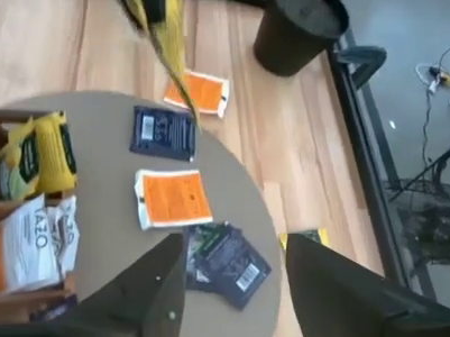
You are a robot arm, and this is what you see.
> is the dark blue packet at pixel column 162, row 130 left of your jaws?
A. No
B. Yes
B. Yes
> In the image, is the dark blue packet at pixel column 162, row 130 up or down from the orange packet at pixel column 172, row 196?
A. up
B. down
A. up
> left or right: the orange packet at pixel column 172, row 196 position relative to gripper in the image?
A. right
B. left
B. left
